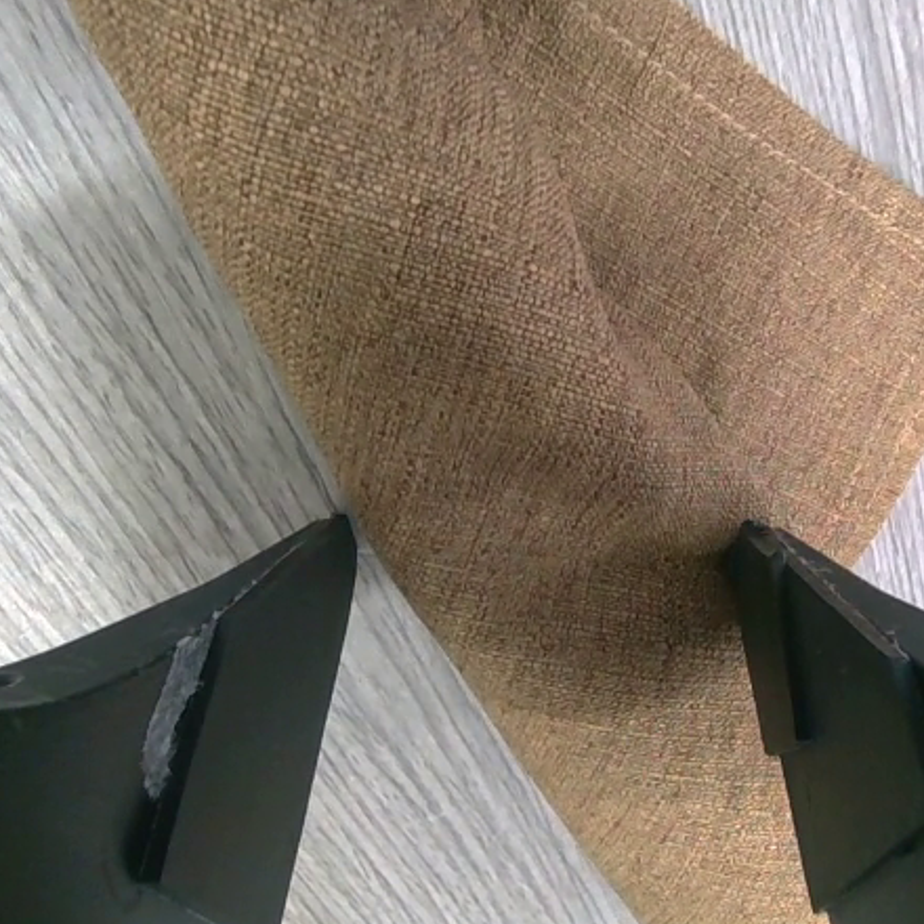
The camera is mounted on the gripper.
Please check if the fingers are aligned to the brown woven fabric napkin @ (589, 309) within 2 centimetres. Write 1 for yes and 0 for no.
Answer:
0
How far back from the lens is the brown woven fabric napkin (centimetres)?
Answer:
12.9 centimetres
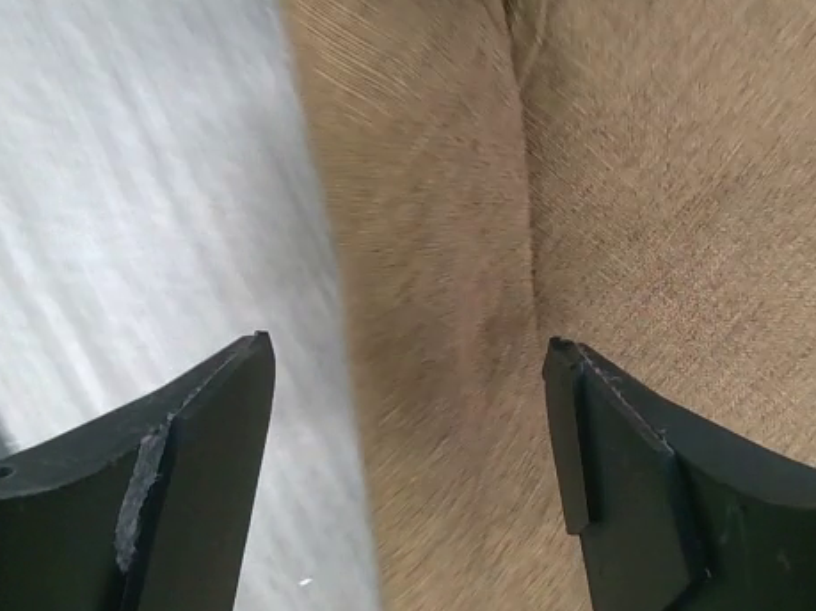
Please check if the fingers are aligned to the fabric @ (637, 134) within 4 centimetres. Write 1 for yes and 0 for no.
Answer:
0
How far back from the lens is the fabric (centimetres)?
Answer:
18.8 centimetres
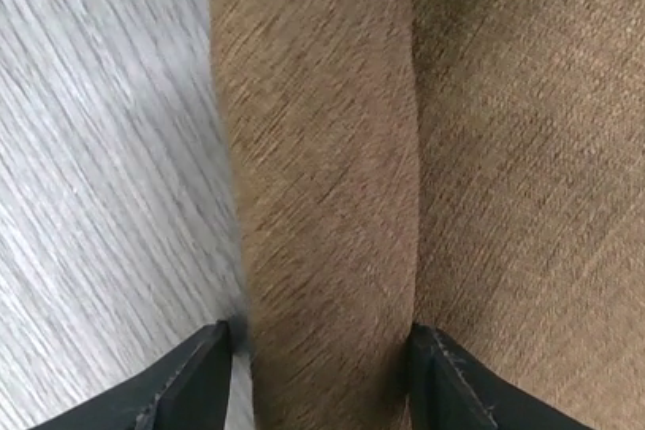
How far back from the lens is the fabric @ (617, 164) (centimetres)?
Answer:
14.7 centimetres
